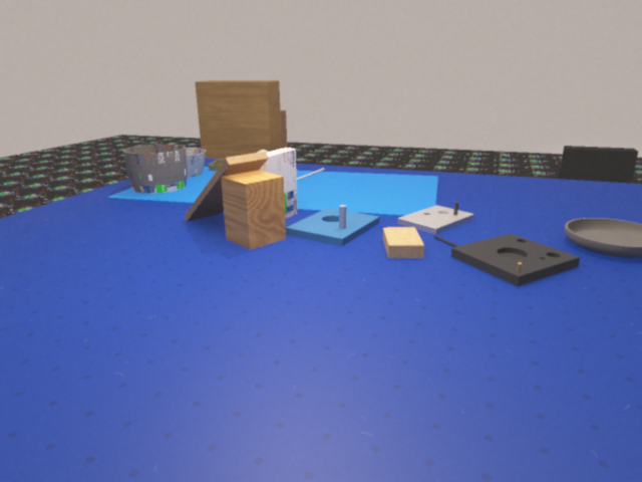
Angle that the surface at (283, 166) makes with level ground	90 degrees
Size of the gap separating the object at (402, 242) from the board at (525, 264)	4 centimetres
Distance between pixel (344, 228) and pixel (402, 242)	11 centimetres
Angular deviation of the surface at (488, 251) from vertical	90 degrees
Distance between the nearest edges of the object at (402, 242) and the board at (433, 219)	4 centimetres
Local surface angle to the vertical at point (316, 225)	90 degrees
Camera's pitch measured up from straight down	70 degrees
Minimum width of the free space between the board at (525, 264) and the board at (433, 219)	8 centimetres
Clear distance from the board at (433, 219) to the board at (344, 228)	3 centimetres
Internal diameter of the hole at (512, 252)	4 centimetres
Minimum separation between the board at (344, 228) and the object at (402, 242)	4 centimetres
